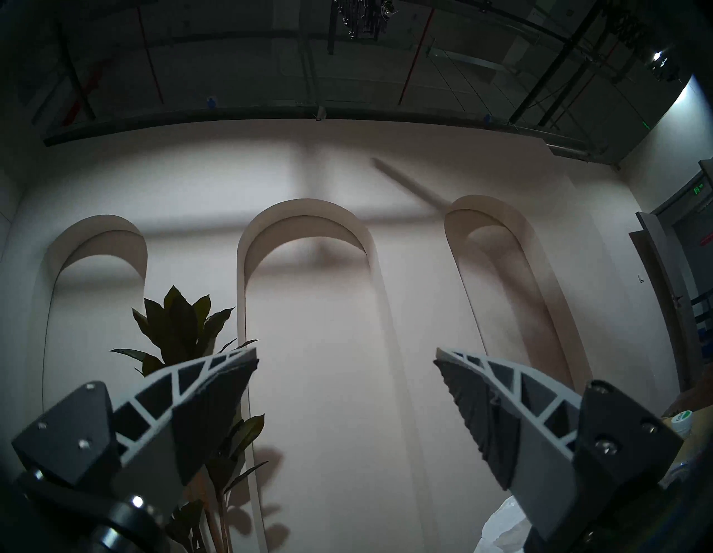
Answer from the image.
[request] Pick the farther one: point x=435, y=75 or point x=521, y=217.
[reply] Point x=435, y=75
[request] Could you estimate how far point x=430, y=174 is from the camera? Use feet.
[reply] ~7 ft
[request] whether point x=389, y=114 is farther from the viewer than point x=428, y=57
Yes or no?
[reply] No
